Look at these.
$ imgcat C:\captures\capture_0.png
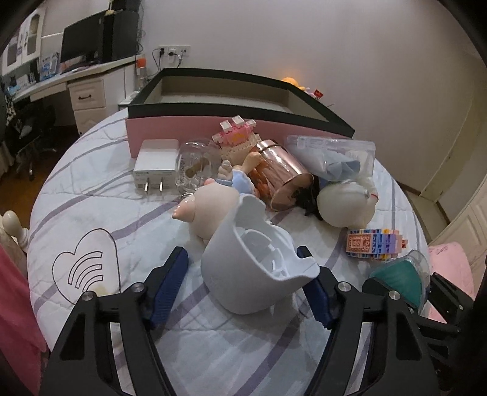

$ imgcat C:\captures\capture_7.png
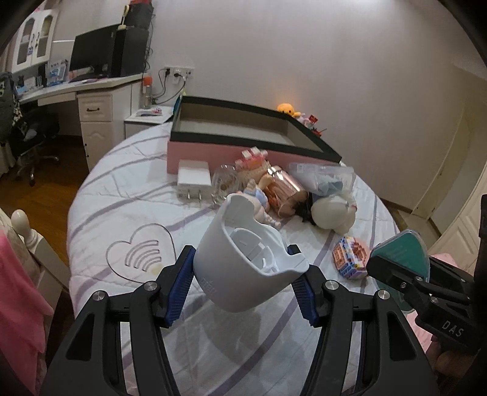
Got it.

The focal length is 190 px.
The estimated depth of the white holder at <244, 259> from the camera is 3.1 in.
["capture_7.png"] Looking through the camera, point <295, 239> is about 7.8 in away.
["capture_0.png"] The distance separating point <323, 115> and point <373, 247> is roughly 9.5 in.
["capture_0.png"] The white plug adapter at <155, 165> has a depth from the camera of 5.7 in.
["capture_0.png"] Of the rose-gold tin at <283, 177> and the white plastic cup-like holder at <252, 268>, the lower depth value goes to the white plastic cup-like holder.
